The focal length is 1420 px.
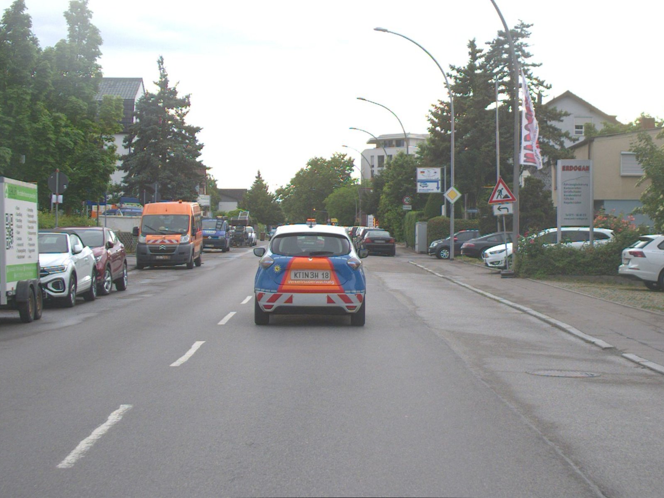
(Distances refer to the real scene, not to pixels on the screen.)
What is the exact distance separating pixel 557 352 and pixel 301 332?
152 inches

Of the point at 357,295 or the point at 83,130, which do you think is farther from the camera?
the point at 83,130

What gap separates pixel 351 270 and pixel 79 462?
11910mm

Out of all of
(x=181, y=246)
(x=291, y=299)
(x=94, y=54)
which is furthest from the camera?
(x=94, y=54)

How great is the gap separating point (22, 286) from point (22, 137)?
23850mm

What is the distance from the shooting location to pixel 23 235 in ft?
74.0

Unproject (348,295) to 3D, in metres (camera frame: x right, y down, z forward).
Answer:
(0.24, 0.67, 20.83)

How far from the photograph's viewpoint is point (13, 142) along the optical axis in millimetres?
44601

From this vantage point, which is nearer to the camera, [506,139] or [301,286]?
[301,286]

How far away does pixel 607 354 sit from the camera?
727 inches

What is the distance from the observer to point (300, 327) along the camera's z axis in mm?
21086

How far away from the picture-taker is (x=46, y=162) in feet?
149

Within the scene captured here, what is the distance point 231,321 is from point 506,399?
10175 millimetres

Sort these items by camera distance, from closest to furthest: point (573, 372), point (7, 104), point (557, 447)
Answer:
point (557, 447) → point (573, 372) → point (7, 104)

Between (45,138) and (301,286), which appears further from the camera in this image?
(45,138)

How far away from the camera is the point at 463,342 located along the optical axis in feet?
63.0

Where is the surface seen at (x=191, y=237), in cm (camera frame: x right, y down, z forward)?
(-509, -41, 5164)

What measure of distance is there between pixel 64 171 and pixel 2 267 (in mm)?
24921

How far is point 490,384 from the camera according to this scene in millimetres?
14245

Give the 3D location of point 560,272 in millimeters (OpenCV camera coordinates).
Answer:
(6548, 668, 40795)

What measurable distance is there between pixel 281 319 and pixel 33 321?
400cm

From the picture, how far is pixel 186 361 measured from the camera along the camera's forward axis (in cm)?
1596

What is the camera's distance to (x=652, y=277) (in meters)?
34.9
